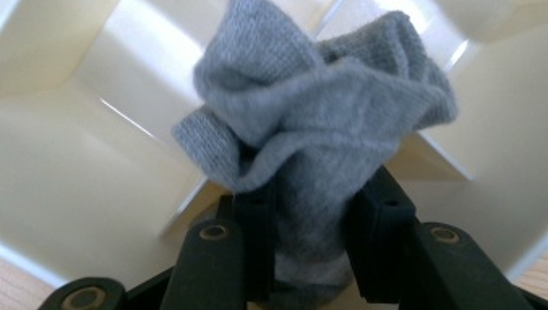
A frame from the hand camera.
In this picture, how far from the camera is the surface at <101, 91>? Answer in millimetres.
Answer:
roughly 131 mm
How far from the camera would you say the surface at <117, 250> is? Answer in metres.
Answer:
roughly 0.082 m
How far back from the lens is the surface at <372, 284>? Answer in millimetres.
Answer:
roughly 77 mm
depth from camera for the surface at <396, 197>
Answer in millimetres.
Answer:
roughly 77 mm
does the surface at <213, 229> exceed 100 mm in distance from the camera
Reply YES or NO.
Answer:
NO
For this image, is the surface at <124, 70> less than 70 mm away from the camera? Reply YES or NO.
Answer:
NO
